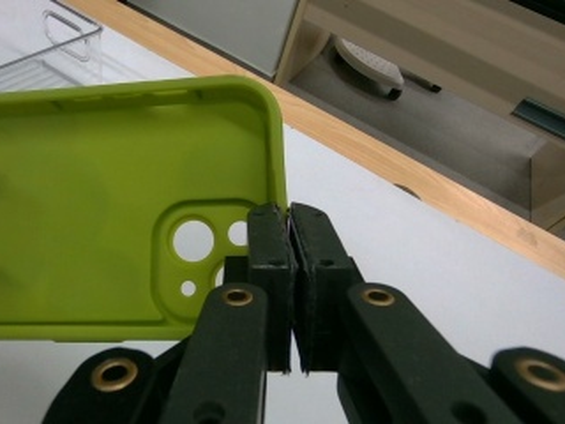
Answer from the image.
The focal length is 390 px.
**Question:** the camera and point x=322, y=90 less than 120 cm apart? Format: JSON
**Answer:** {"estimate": false}

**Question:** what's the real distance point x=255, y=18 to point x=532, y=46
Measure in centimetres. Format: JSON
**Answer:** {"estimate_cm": 90}

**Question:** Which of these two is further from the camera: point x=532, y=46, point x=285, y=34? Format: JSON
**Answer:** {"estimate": "point x=285, y=34"}

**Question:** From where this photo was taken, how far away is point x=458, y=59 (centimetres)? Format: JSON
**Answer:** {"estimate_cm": 129}

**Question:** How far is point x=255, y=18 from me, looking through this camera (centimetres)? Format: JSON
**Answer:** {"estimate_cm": 143}

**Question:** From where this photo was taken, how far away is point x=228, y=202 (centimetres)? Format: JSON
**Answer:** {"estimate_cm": 10}

